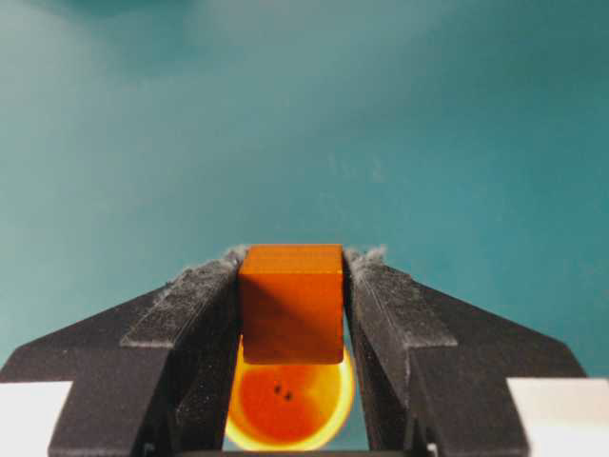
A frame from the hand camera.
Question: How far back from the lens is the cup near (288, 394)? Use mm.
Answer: Its depth is about 291 millimetres.

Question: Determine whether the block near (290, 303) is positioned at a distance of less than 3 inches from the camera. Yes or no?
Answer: no

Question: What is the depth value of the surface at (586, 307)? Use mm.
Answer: I'd estimate 314 millimetres.

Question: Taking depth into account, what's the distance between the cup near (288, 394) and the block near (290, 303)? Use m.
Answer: Around 0.155 metres.

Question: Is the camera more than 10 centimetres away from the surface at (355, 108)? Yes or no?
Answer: yes

